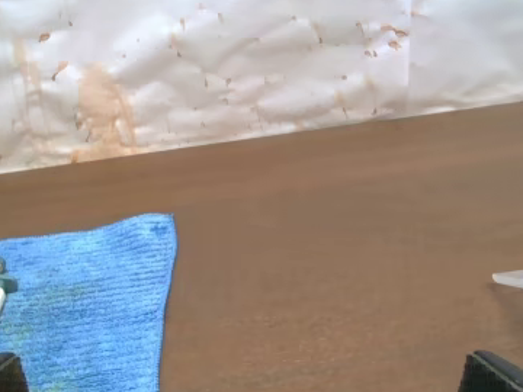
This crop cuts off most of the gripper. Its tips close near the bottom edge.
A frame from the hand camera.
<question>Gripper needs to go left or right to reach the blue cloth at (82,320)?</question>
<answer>left</answer>
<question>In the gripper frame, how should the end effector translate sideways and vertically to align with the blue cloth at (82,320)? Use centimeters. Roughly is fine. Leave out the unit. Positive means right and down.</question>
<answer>-13, 16</answer>
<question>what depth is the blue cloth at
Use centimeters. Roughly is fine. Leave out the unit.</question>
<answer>36</answer>
